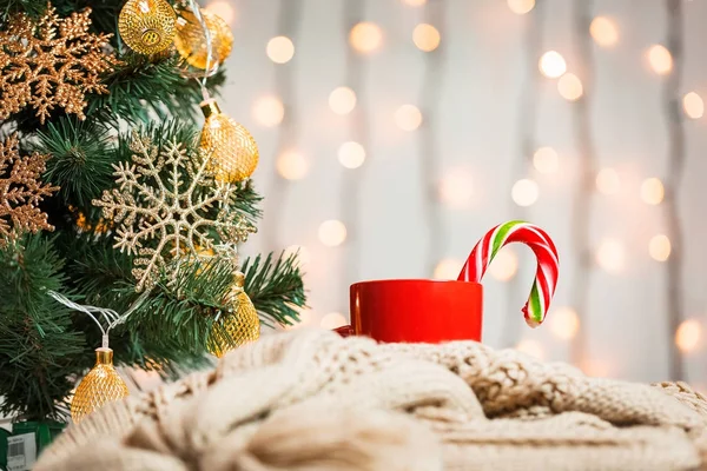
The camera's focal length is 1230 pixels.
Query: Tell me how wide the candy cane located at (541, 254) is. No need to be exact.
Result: I'd put it at 2 inches.
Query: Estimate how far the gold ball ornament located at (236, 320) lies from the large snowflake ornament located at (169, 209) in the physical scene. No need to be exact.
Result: I get 4 inches.
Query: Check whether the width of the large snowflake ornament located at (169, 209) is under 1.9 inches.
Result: no
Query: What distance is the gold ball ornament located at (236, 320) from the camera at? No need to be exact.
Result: That's 35 inches.
